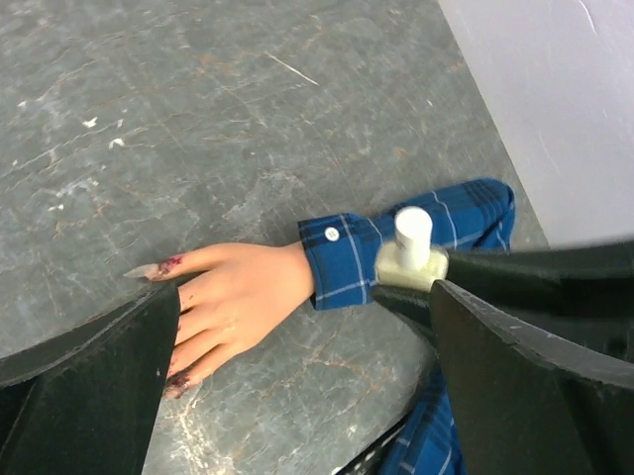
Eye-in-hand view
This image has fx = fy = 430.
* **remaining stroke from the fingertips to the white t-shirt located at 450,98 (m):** No white t-shirt visible
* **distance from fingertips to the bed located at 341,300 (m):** No bed in view
